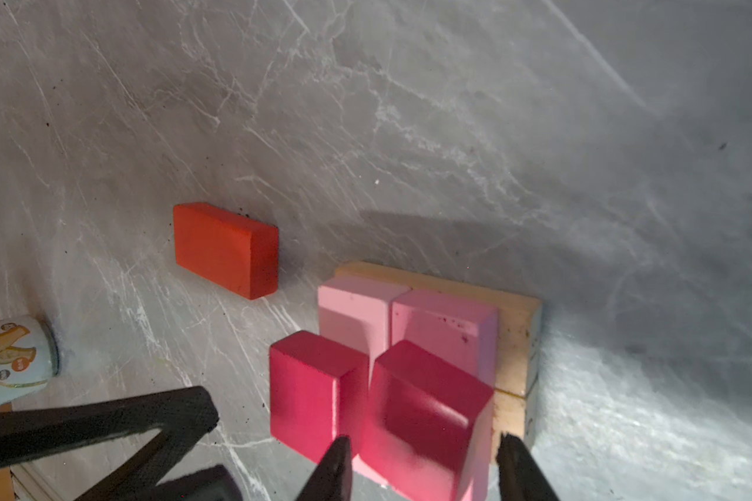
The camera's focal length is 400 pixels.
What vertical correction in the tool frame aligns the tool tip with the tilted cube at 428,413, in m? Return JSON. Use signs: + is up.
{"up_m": 0.006}
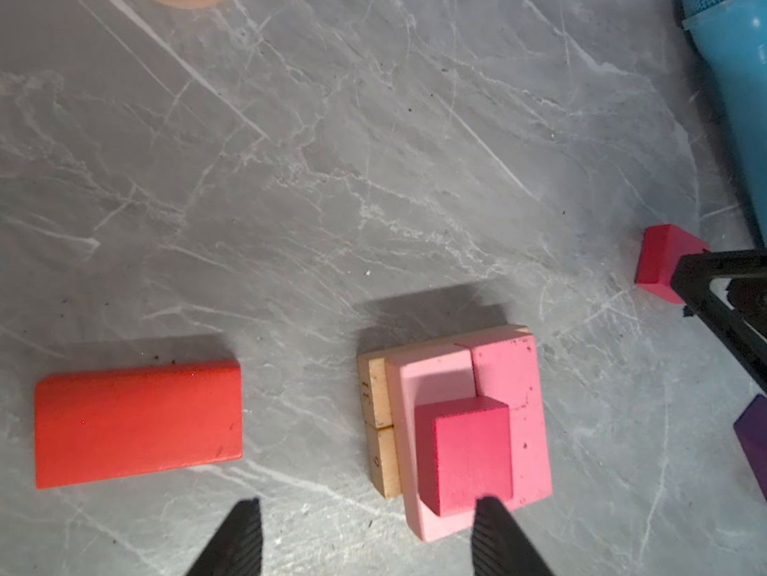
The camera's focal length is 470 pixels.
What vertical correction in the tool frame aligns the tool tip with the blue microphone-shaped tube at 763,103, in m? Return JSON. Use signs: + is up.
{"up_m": 0.047}
